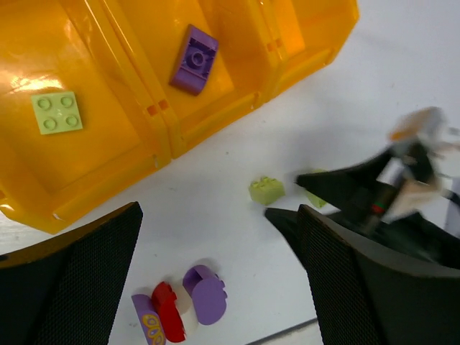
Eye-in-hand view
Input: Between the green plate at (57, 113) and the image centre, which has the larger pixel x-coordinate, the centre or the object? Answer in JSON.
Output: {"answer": "the centre"}
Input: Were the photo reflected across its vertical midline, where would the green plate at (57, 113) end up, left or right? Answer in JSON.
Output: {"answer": "right"}
